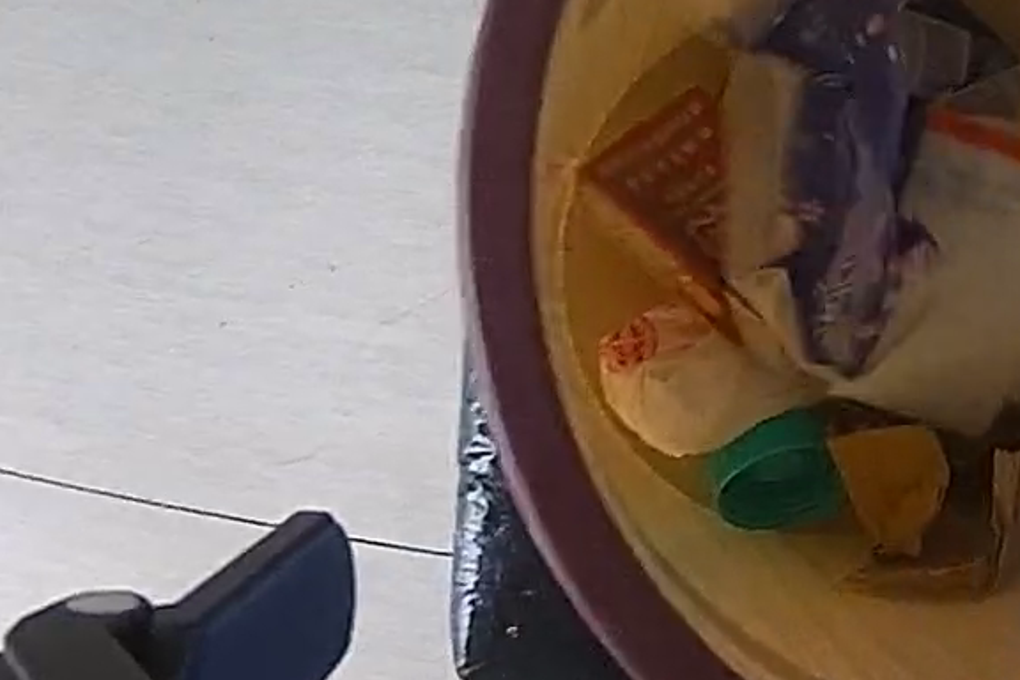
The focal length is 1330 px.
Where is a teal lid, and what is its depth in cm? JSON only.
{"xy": [772, 475], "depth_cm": 42.3}
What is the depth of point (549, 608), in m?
0.46
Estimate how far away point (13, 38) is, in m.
0.67
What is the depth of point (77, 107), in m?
0.67
